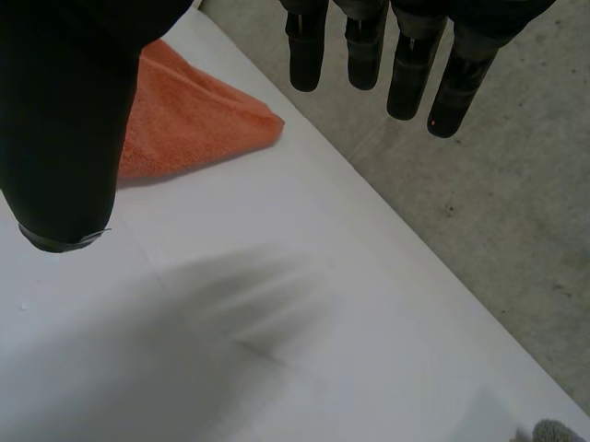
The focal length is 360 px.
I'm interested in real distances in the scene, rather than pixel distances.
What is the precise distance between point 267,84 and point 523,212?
55.5cm

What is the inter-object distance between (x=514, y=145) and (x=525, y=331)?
12.22 inches

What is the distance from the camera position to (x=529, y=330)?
1.965 ft

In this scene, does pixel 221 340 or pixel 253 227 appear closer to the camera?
pixel 221 340

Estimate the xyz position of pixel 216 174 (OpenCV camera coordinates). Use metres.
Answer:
(-0.078, -0.045, 0.377)

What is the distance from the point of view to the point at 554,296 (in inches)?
22.67

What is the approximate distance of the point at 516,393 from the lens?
0.454 m

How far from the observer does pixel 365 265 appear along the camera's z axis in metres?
0.441

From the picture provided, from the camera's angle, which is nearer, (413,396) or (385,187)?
(413,396)

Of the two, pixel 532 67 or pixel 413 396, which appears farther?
pixel 532 67

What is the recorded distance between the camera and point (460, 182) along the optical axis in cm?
63.8

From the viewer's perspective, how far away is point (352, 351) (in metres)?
0.309

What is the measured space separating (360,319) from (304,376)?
10.9cm

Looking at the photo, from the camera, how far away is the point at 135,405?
18.2 cm

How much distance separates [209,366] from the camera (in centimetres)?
21.9

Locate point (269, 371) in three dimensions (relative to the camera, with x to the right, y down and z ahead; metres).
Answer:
(-0.015, 0.103, 0.243)

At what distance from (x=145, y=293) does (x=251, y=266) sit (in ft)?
0.324

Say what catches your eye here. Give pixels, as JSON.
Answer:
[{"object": "orange towel", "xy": [184, 121]}]
